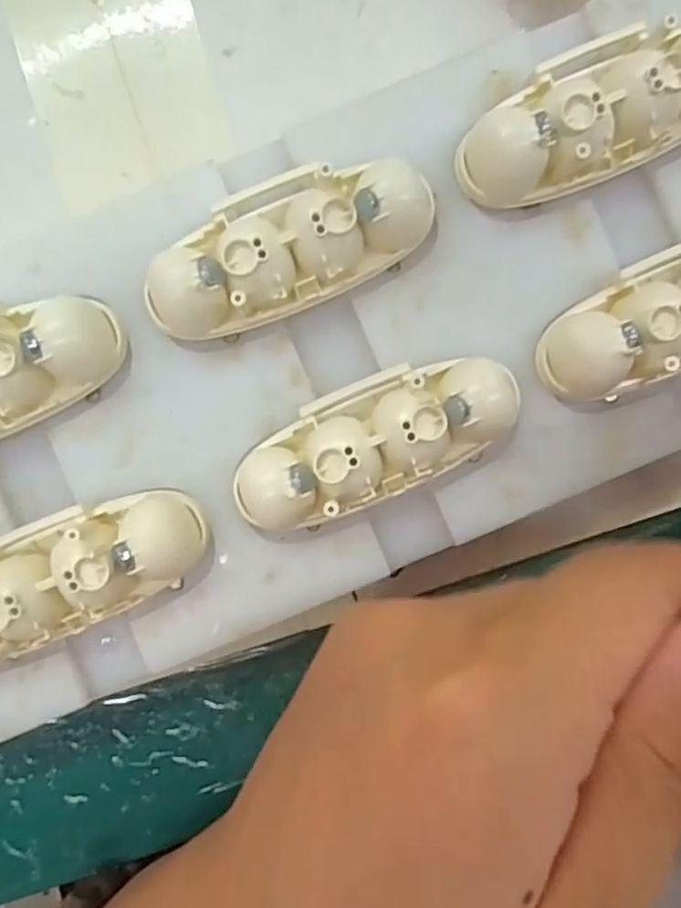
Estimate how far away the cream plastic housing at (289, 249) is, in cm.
14.1
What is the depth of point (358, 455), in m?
0.135
